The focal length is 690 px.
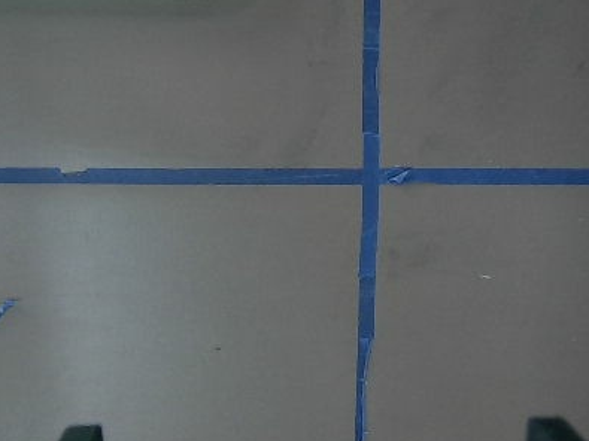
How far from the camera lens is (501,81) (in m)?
0.415

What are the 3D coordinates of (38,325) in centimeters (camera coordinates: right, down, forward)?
(-16.1, 6.6, 43.1)

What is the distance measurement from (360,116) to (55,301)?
220 mm

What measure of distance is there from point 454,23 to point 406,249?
0.454ft

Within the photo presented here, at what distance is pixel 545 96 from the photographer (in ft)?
1.369

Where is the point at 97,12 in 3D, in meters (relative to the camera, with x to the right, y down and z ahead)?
(-0.117, -0.124, 0.401)

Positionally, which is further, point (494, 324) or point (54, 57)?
point (494, 324)

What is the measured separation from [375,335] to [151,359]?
141 mm

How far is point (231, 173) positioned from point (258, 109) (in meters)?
0.042

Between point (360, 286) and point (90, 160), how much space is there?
18.3 centimetres

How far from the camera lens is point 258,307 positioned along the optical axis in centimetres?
43.3

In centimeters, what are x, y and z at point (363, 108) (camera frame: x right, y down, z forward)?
(4.1, -6.8, 41.5)

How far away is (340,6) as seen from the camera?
40.5 cm

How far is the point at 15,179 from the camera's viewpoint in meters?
0.415

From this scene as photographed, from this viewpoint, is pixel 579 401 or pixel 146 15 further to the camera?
pixel 579 401

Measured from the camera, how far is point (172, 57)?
406mm

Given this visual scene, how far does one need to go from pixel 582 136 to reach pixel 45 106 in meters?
0.323

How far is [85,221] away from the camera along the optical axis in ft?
1.381

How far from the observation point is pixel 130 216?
16.59 inches

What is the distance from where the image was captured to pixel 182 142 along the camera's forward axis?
415mm

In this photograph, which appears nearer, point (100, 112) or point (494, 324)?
point (100, 112)
